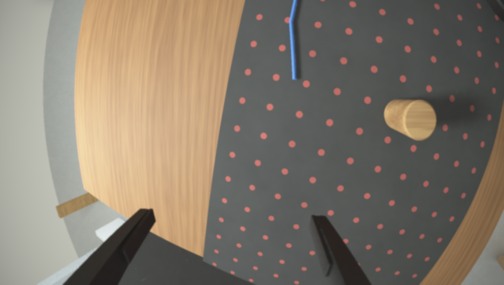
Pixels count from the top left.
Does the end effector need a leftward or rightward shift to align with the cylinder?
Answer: Right.
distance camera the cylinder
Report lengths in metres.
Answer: About 0.118 m.
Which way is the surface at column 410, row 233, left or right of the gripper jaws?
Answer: Right.
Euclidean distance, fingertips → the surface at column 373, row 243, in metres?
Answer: About 0.207 m.
